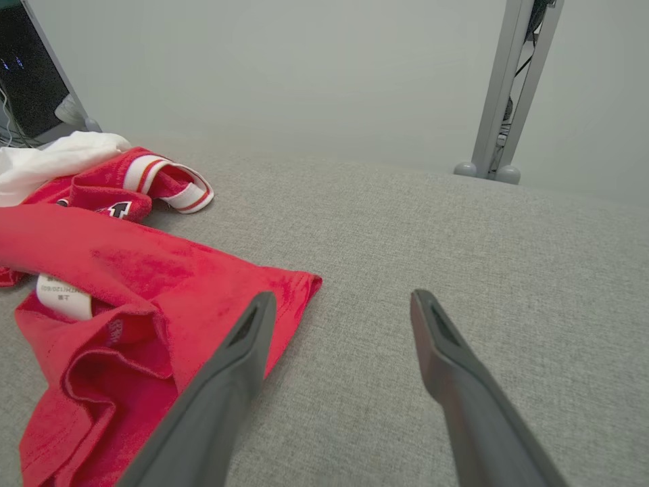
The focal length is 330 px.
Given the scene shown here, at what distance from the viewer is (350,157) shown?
2.191ft

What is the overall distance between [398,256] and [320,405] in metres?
0.115

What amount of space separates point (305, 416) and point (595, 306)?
0.598 feet

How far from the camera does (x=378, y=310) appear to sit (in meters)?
0.200

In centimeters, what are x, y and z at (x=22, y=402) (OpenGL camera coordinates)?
(-16.0, -8.4, -17.6)

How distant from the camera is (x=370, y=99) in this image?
1.894 ft

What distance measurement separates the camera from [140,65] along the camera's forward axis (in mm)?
721

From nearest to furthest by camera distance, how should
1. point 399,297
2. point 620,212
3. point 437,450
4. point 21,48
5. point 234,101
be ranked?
point 437,450
point 399,297
point 620,212
point 234,101
point 21,48

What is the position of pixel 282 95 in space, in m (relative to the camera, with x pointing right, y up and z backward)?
(-0.078, 0.280, -0.638)

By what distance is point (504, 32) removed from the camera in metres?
0.446

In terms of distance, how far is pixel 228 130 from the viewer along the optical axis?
0.746 m

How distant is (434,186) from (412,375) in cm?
20.3

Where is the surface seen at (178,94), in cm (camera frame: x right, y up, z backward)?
(-31.5, 32.2, -73.2)

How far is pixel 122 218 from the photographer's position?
0.239 metres

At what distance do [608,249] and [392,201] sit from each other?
6.52 inches

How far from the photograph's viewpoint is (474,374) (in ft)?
0.237

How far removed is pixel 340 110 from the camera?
612mm

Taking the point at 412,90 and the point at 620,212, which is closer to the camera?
the point at 620,212

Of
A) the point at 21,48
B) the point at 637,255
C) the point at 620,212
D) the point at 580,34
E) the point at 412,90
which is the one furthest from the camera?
the point at 21,48

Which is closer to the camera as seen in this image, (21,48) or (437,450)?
(437,450)

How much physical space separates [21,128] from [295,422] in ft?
6.032

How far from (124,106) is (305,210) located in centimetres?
77.1

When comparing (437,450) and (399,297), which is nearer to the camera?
(437,450)
